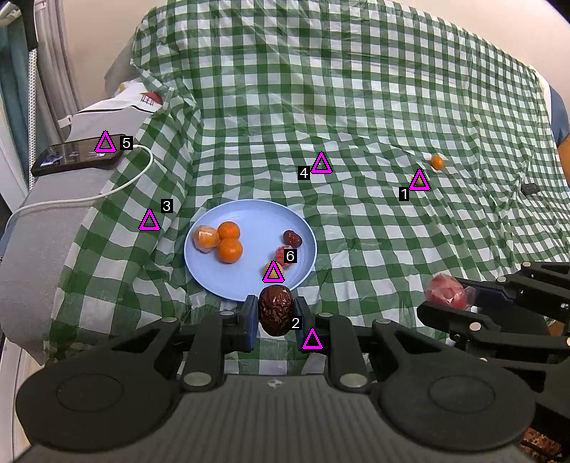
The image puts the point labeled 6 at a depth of 37.1 centimeters.
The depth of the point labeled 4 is 59.9 centimeters.
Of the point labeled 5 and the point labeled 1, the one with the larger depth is the point labeled 1.
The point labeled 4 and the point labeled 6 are 33.7 centimeters apart.
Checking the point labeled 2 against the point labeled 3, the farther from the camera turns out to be the point labeled 3.
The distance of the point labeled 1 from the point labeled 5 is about 65.0 centimeters.
